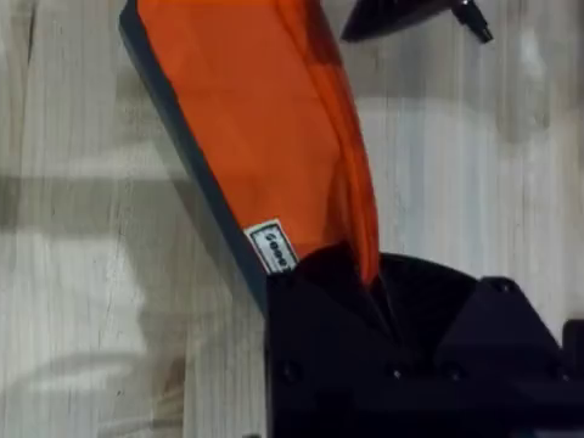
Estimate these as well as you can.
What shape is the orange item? Long and roughly rectangular
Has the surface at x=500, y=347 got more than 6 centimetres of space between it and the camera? Yep
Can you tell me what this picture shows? A black gripper is at one end of a long orange and dark grey fabric pouch with a small white label, on a light wooden surface, with a dark object partly visible at the top.
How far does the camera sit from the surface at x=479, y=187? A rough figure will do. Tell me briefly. Depth: 33 centimetres.
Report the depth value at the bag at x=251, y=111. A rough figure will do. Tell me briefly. Roughly 20 centimetres.
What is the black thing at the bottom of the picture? A gripper
